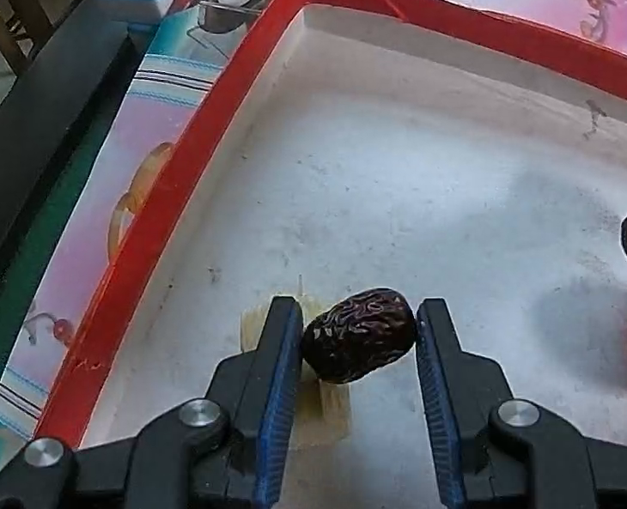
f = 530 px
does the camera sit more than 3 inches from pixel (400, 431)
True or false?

true

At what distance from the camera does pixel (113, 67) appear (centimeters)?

22.8

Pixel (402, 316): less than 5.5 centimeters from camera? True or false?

false

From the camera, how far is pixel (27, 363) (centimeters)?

17.3

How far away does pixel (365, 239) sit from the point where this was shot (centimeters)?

16.7

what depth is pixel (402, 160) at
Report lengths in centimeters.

17.7

